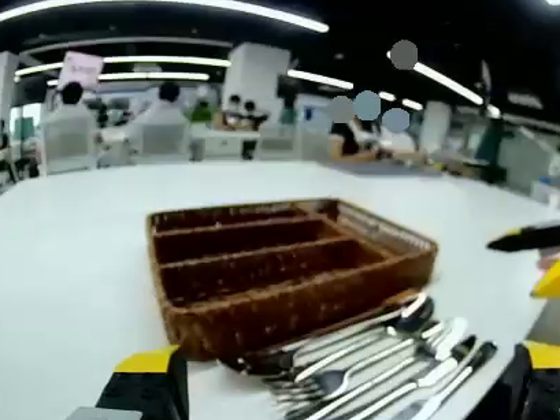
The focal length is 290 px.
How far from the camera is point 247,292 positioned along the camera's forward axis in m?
0.31

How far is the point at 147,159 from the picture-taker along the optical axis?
2123 mm

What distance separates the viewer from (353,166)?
1322 mm

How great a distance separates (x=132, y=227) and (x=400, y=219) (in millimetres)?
546

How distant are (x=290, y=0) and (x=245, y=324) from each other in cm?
382.9

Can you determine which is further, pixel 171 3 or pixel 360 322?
pixel 171 3

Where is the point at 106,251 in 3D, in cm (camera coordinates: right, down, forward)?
(-26.7, 5.6, 38.0)

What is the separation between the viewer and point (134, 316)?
0.837 feet

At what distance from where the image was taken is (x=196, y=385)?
18.7 centimetres

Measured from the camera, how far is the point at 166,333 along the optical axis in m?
0.24

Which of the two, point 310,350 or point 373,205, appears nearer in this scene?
point 310,350

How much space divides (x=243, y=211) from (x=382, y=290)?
24.7 centimetres

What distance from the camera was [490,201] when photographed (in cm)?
90.4

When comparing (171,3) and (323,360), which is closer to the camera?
(323,360)

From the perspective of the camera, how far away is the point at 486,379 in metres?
0.17

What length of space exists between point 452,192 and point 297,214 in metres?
0.80

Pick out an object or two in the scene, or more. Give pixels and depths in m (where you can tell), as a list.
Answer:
- brown wicker tray (269,320): 0.230 m
- white table (49,287)

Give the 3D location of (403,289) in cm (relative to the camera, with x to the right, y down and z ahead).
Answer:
(14.6, 9.6, 31.6)
